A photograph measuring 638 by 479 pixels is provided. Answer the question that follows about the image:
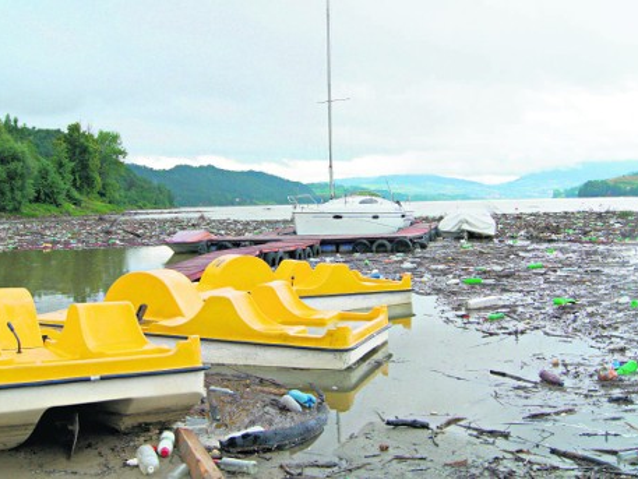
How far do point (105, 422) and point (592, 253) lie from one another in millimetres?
19535

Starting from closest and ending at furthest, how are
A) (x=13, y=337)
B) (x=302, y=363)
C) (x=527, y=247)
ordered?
(x=13, y=337) → (x=302, y=363) → (x=527, y=247)

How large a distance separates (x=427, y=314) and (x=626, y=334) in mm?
3176

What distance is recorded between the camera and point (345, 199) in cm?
2884

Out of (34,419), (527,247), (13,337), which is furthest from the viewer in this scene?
(527,247)

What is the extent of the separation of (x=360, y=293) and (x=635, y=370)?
5.30 metres

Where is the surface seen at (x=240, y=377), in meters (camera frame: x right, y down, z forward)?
(-0.81, 1.43, 7.08)

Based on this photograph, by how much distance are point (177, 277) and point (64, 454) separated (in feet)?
12.4

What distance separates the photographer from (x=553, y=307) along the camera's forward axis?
452 inches

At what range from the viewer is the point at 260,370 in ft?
24.8

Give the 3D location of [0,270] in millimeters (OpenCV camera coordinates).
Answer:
(-9175, 886, 19810)

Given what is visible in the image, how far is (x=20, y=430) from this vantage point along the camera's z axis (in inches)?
190

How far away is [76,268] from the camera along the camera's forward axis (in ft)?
65.3

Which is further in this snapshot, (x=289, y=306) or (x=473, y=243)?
(x=473, y=243)

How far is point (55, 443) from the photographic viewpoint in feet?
16.9

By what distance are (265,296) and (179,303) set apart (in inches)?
45.2

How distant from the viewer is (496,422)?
576 centimetres

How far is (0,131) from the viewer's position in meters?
77.2

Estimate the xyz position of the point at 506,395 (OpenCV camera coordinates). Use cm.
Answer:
(180, 150, 660)

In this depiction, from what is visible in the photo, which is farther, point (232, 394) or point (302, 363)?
point (302, 363)

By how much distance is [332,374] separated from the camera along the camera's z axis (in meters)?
7.44

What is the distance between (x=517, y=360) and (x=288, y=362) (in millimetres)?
2674

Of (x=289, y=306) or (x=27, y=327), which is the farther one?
(x=289, y=306)
